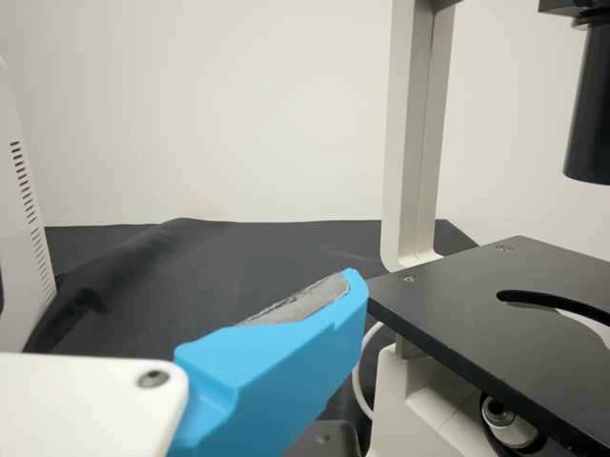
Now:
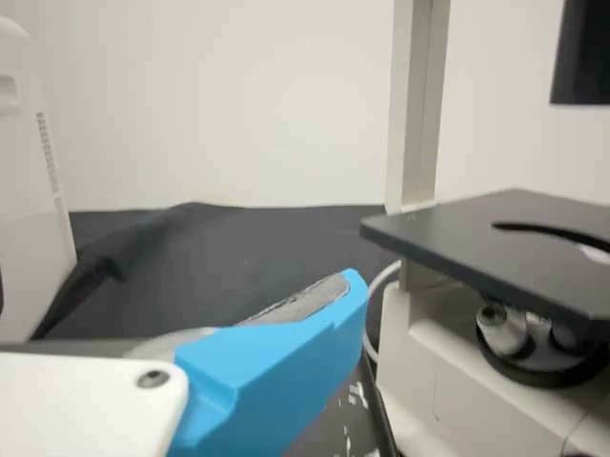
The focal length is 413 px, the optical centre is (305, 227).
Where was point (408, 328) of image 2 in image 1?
[405, 398]
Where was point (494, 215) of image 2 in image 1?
[498, 281]
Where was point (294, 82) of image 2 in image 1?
[288, 95]
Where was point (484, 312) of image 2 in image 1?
[491, 409]
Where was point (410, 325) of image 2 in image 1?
[407, 394]
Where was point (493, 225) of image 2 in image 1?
[497, 296]
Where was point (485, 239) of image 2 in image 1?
[489, 316]
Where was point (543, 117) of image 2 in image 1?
[543, 133]
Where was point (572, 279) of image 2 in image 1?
[592, 388]
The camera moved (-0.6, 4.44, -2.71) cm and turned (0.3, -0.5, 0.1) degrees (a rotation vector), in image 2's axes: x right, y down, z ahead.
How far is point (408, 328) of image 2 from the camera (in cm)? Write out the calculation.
Same point in image 1: (405, 398)
Lens distortion: small
With the camera's turn undone = (405, 398) rotated by (-0.3, 0.5, -0.1) degrees = (409, 401)
Parallax in y = 401 − 328 = 73 px
Pixels from centre = 401 − 227 = 174 px
Depth = (focal length × move down − pixels from centre × move ahead) ÷ parallax = (413 × 4.44 − 174 × (-2.71)) ÷ 73 = (1833.72 − (-471.54)) ÷ 73 = 2305.26 ÷ 73 = 31.6 cm
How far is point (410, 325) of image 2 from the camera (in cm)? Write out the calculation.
Same point in image 1: (407, 394)
Lens distortion: small
With the camera's turn undone = (407, 394) rotated by (-0.3, 0.5, -0.1) degrees = (411, 397)
Parallax in y = 397 − 325 = 72 px
Pixels from centre = 397 − 227 = 170 px
Depth = (focal length × move down − pixels from centre × move ahead) ÷ parallax = (413 × 4.44 − 170 × (-2.71)) ÷ 72 = (1833.72 − (-460.7)) ÷ 72 = 2294.42 ÷ 72 = 31.9 cm
